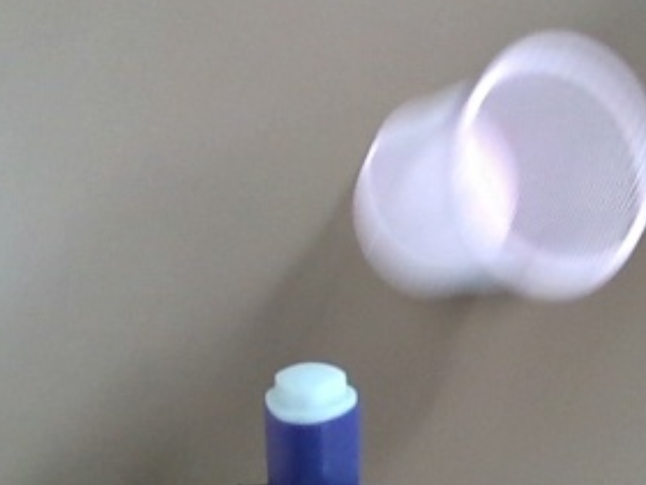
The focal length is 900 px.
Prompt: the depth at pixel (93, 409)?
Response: Looks like 14.1 inches.

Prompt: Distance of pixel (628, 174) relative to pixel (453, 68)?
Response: Just about 4.8 inches.

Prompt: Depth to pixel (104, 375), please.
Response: Roughly 14.2 inches from the viewpoint.

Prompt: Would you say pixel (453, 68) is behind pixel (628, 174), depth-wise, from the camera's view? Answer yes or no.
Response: yes

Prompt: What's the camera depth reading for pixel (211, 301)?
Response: I'd estimate 14.9 inches.

